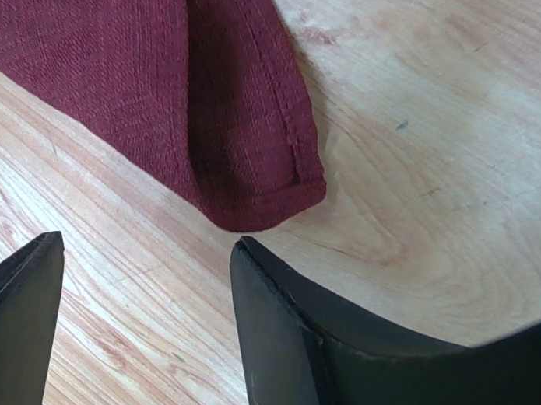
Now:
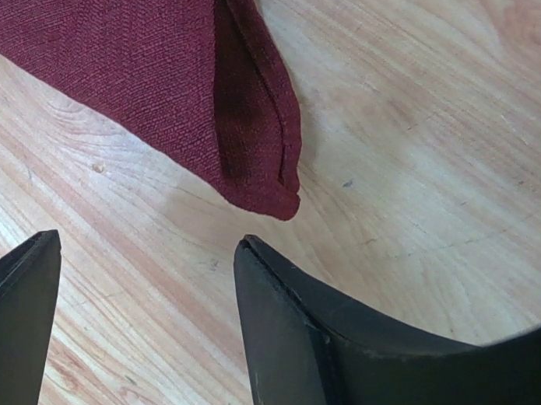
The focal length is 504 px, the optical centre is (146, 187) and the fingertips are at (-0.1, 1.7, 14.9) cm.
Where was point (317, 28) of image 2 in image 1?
out of view
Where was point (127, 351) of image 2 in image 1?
[172, 328]
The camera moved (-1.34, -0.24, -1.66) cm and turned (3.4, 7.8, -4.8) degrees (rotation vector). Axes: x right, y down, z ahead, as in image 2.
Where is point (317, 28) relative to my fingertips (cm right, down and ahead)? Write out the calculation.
In image 1: out of view, so can't triangulate
Depth ≈ 15.8 cm
Right of the camera = (x − centre x) × depth / focal length = (317 − 146) × 15.8 / 504 = 5.4 cm
Down from the camera = (y − centre y) × depth / focal length = (28 − 187) × 15.8 / 504 = -5.0 cm
Offset = (right, down, depth) − fingertips = (5.4, -5.0, 15.8) − (-0.1, 1.7, 14.9) = (5.5, -6.7, 0.9) cm
Would the fingertips close on that exact spot? no
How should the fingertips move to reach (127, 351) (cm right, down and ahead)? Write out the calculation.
In image 1: (172, 328)
Lens distortion: small
With the camera's turn undone = (172, 328) rotated by (-3.4, -7.8, 4.8) degrees = (90, 360)
Shift in x = 90 − 127 = -37 px
Pixels from centre = 90 − 146 = -56 px
Depth = (focal length × move right − pixels from centre × move ahead) / shift = (504 × (-1.34) − (-56) × (-1.66)) / (-37) = (-675.36 − 92.96) / (-37) = -768.32 / (-37) = 20.8 cm
Right of the camera = (x − centre x) × depth / focal length = (127 − 146) × 20.8 / 504 = -0.8 cm
Down from the camera = (y − centre y) × depth / focal length = (351 − 187) × 20.8 / 504 = 6.8 cm
Offset = (right, down, depth) − fingertips = (-0.8, 6.8, 20.8) − (-0.1, 1.7, 14.9) = (-0.7, 5.1, 5.9) cm
Would the fingertips close on that exact spot? no
